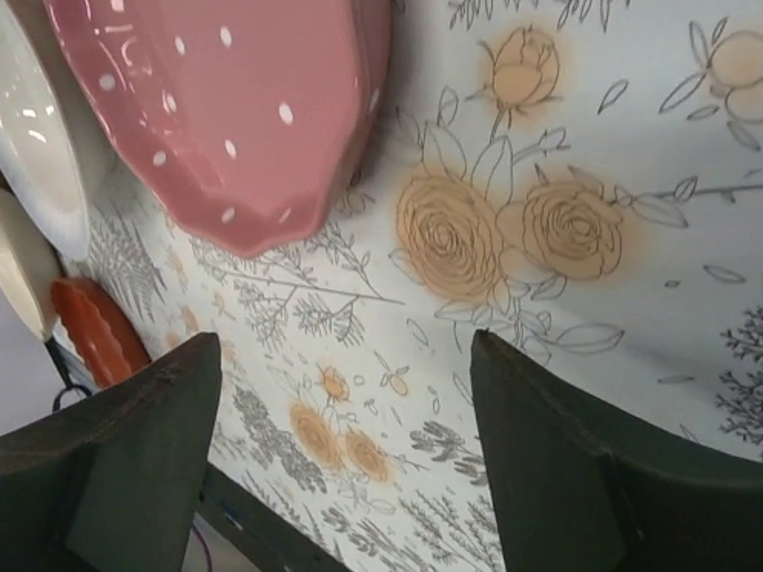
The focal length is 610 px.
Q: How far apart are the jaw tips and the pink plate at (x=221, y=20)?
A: 118 mm
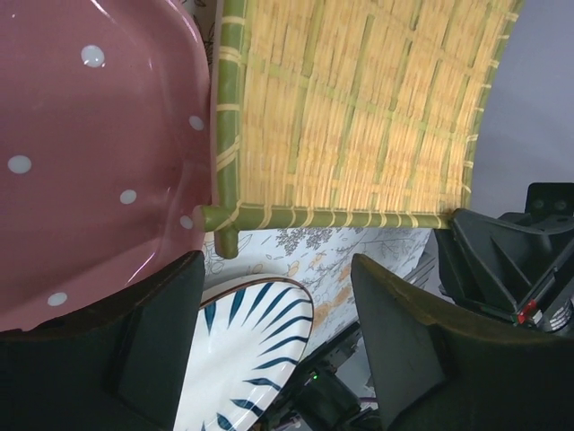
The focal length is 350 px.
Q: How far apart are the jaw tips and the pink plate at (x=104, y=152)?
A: 78 mm
